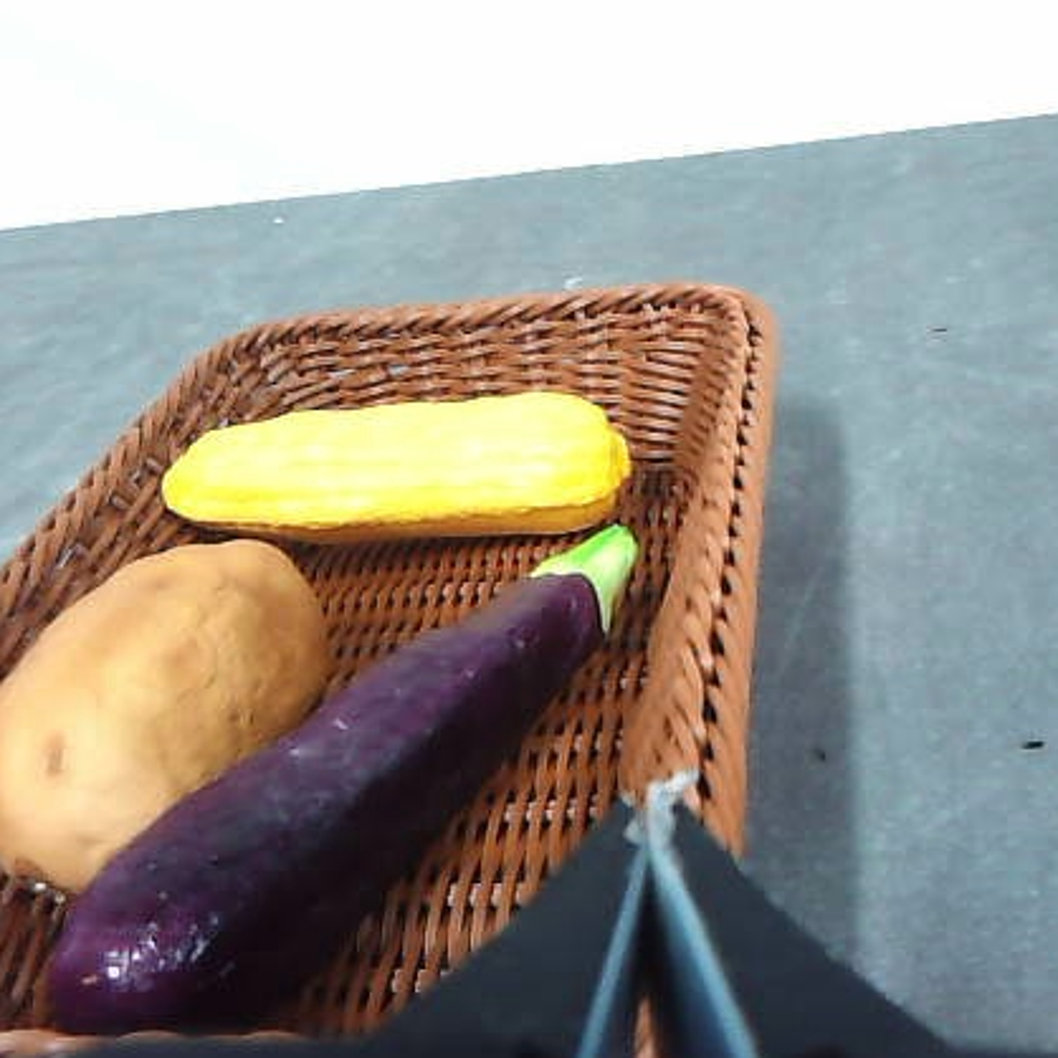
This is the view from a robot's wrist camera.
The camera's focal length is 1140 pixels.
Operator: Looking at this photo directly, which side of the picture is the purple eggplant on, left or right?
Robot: left
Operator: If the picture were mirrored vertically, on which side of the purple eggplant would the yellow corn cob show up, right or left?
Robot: right
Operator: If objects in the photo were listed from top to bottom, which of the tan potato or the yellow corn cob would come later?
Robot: the tan potato
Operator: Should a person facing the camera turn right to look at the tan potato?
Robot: yes
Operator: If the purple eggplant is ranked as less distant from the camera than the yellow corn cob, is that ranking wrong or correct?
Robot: correct
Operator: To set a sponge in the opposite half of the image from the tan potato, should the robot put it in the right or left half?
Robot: right
